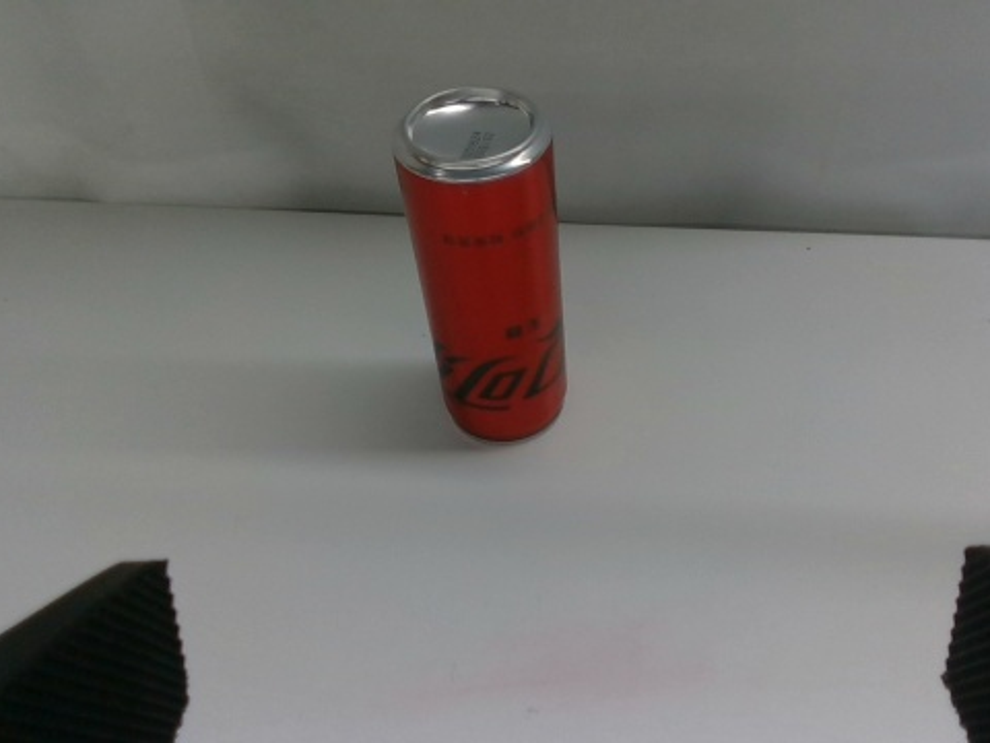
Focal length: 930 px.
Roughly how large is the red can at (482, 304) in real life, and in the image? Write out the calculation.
Physical size ≈ 15.3 cm
Edges: (469, 87), (491, 439)
Size in the image = √((491 − 469)² + (439 − 87)²) = 353 px
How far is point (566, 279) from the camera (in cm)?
49.9
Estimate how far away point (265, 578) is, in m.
0.380
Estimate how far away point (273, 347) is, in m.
0.477
